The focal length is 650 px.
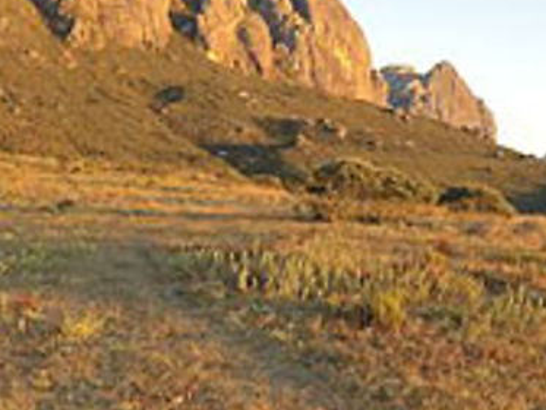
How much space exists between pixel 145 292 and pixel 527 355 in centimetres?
594

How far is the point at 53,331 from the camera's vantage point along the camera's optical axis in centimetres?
862

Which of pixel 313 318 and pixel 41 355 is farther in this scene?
pixel 313 318

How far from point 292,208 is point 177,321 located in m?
19.3

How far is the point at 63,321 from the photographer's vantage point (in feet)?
28.8

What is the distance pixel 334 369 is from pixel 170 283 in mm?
5042

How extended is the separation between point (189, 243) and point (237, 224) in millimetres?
5763

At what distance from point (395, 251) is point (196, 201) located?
1704 cm

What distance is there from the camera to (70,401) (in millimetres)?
6395

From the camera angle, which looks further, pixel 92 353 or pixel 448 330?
pixel 448 330

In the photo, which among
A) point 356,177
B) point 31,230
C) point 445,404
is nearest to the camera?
point 445,404

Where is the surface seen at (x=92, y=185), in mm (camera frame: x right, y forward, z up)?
(-10453, 35981, 1088)

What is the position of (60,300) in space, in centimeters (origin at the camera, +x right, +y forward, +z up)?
(-358, 1040, -164)

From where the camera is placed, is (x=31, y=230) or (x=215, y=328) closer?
(x=215, y=328)

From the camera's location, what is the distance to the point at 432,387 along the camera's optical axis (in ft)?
25.5

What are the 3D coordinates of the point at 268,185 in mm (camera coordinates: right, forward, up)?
(-801, 55207, 1585)

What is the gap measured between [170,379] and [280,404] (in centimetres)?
124

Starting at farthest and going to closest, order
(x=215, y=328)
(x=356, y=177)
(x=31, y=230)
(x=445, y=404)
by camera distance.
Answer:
(x=356, y=177) → (x=31, y=230) → (x=215, y=328) → (x=445, y=404)

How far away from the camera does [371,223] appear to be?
23159mm

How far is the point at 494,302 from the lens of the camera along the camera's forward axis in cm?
1137

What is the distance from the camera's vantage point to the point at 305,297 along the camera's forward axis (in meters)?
11.4

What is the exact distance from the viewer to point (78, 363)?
742 centimetres

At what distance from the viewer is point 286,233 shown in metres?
18.7
